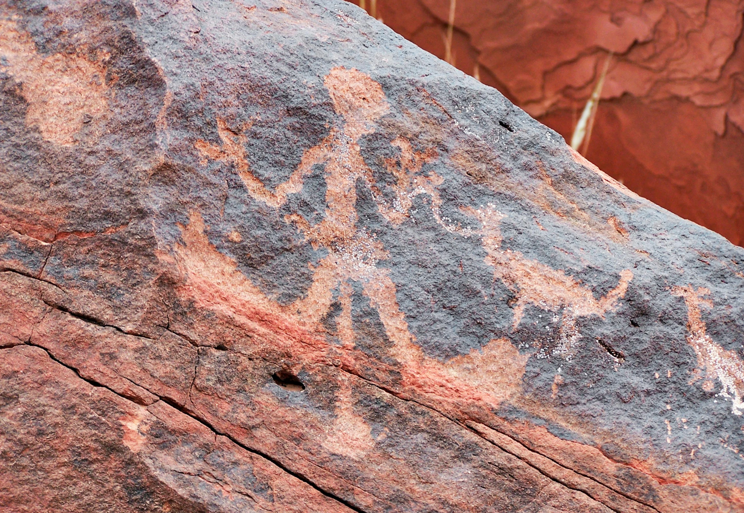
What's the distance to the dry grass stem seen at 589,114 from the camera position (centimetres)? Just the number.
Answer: 82
